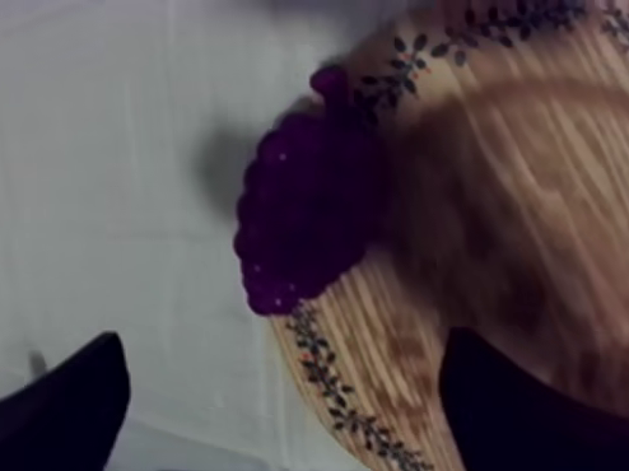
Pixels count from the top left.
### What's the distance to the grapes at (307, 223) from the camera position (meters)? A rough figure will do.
It's 0.21 m away.

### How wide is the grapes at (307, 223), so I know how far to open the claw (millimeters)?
Approximately 65 mm.

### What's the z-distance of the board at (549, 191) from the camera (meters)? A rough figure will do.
About 0.22 m from the camera.

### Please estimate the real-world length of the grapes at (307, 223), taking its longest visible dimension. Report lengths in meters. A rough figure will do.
I'd guess 0.10 m.

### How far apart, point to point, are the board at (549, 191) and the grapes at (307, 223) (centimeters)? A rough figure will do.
That's roughly 12 cm.

